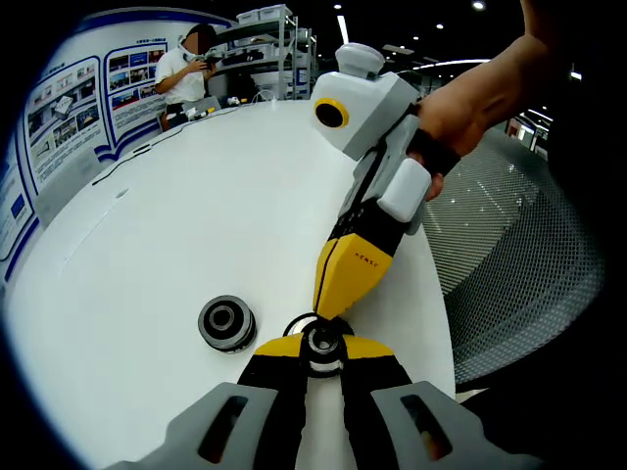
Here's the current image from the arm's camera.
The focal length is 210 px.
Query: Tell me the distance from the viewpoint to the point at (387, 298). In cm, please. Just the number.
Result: 16.7
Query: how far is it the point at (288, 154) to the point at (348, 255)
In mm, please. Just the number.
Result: 357
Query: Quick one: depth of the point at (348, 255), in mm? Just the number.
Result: 103
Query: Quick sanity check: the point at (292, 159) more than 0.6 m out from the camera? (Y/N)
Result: N.
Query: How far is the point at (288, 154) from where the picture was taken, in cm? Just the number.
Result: 39.9
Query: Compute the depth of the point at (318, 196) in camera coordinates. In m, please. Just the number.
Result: 0.279
